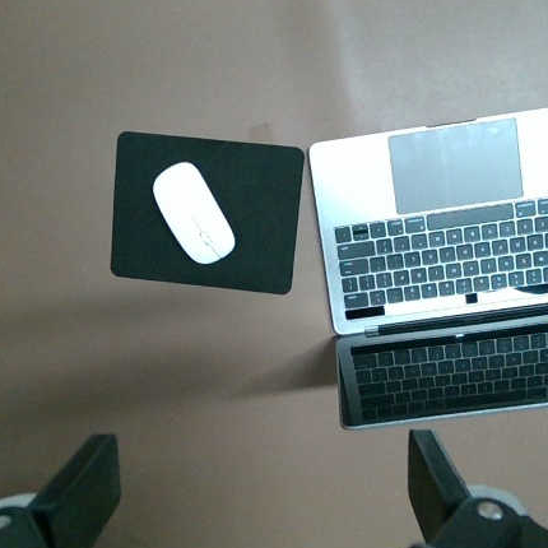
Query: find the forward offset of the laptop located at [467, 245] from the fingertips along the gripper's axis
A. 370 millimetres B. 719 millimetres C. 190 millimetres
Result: A
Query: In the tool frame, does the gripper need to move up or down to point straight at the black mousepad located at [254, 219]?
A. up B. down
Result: A
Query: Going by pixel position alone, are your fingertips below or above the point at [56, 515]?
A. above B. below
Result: A
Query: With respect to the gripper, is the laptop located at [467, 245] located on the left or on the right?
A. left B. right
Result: B
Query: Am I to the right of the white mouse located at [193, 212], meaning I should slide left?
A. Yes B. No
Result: A
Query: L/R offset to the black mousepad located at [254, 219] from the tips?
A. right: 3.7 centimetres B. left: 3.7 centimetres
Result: B
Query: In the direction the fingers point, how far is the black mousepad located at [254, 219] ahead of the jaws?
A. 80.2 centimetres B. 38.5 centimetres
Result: B
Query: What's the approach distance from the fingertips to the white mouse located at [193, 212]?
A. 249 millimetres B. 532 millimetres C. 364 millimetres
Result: C
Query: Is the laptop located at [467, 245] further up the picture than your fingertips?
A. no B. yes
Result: B
